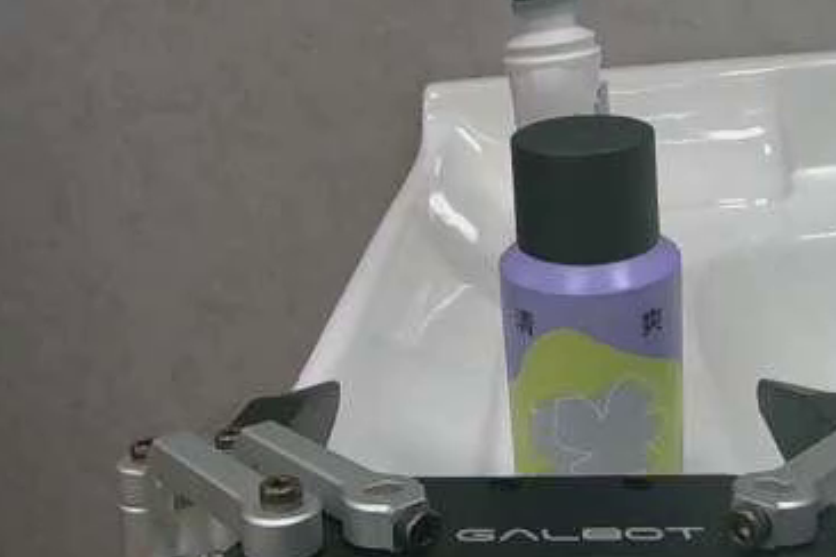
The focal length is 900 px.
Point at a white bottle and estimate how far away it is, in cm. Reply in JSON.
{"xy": [551, 44], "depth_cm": 34.5}
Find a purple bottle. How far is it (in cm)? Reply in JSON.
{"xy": [590, 295], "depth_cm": 19.7}
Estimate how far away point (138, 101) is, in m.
0.581
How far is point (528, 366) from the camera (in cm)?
20.9
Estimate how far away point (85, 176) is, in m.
0.599
